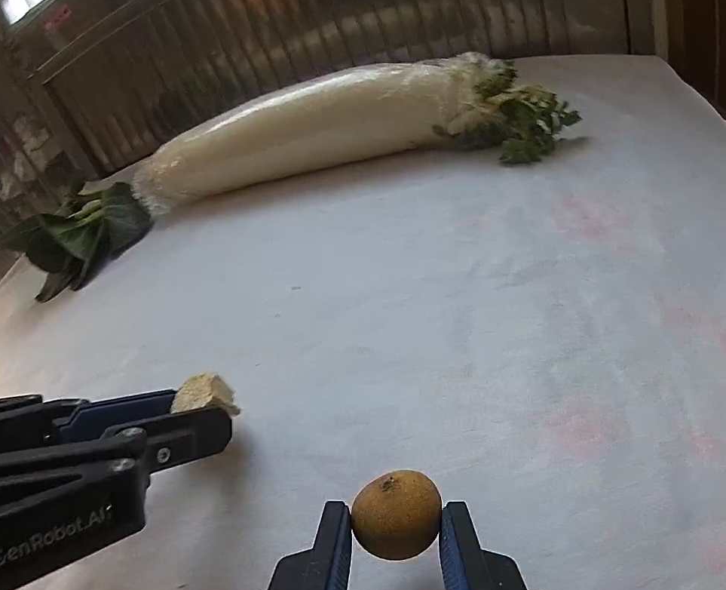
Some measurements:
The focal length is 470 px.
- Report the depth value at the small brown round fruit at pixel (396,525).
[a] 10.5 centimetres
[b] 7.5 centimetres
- [a]
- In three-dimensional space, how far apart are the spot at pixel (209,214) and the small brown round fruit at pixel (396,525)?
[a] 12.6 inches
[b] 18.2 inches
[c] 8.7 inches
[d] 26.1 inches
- [a]
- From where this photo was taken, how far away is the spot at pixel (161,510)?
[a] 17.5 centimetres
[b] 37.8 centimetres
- [a]
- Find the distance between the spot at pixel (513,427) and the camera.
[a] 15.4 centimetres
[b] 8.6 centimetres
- [a]
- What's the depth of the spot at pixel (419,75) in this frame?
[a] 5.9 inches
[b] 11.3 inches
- [b]
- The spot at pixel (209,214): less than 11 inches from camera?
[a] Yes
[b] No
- [b]
